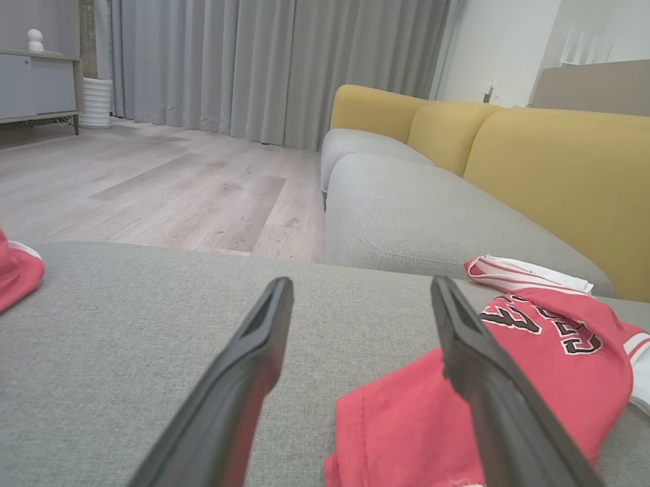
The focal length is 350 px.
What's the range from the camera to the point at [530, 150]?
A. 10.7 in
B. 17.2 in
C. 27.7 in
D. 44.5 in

D

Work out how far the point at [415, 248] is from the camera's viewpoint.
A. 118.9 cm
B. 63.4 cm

B

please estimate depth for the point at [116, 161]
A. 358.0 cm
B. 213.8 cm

B

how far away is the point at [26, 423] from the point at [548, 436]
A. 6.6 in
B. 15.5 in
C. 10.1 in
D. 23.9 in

C

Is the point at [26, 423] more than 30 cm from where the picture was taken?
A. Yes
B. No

B

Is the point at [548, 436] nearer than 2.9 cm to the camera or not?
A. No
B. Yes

A

